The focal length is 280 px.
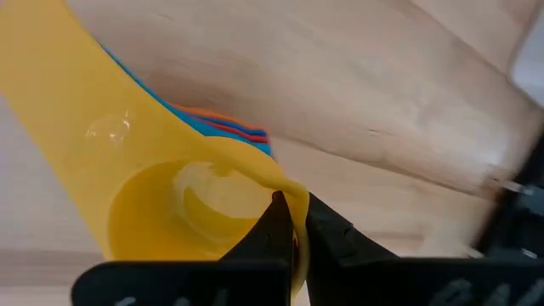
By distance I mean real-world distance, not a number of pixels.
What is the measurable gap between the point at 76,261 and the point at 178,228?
109mm

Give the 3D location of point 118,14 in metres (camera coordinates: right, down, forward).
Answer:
(-0.083, -0.077, 0.151)

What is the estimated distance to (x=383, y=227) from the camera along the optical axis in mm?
308

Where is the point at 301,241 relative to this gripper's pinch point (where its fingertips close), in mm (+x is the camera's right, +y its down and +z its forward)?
(0, 10, -20)

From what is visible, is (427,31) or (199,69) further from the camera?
(427,31)

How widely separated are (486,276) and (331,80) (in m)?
0.199

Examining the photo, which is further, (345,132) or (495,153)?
(495,153)

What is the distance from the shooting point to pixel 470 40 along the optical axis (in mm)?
264

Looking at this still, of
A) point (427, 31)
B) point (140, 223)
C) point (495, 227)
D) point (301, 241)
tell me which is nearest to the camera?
point (301, 241)

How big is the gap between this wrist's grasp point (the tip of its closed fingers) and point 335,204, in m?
0.168

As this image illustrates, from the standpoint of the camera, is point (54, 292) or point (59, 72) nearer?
point (59, 72)

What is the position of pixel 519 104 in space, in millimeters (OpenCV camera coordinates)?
(305, -62, 333)

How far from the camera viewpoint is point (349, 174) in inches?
10.24

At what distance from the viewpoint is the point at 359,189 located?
0.893 feet

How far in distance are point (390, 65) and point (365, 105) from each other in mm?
41

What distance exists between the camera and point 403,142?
275 millimetres

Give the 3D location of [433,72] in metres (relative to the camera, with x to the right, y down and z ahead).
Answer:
(0.155, -0.077, 0.259)

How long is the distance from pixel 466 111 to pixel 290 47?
0.226 metres

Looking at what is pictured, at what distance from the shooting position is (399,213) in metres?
0.311

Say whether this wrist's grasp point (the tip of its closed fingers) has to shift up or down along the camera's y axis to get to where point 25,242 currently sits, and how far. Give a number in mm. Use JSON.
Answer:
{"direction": "down", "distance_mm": 36}

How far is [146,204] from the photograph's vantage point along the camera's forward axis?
0.412 feet

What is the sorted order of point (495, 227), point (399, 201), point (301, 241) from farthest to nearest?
1. point (495, 227)
2. point (399, 201)
3. point (301, 241)

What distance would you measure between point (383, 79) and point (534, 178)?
305mm

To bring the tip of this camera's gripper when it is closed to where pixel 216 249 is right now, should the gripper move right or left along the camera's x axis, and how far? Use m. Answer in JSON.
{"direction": "left", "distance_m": 0.036}

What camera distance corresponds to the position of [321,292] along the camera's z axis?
0.073m

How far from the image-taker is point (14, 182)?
0.517ft
